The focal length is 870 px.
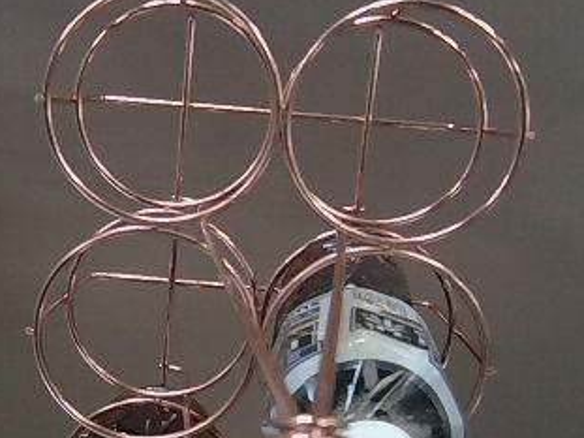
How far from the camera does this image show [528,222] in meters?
0.542

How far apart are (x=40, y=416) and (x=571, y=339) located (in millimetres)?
329

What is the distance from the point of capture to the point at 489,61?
1.752 ft

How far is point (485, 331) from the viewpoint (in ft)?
1.773

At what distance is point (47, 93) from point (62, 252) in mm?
96

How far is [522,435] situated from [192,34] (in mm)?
315

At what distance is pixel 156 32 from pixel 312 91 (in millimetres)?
97

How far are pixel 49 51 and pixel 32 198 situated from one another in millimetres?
86

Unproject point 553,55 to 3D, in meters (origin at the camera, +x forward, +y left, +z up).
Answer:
(0.537, -0.150, 0.094)

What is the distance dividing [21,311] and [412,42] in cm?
28.2

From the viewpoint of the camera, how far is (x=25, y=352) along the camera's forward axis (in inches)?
20.47

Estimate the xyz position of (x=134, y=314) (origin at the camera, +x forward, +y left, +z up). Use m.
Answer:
(0.526, 0.096, -0.058)

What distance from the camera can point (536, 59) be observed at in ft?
1.759

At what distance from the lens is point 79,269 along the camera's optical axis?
52.0cm

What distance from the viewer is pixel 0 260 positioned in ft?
1.690

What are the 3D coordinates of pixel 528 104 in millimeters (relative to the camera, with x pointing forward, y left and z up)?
(538, -137, 66)

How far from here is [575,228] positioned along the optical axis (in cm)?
54.3

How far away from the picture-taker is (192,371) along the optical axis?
0.531m
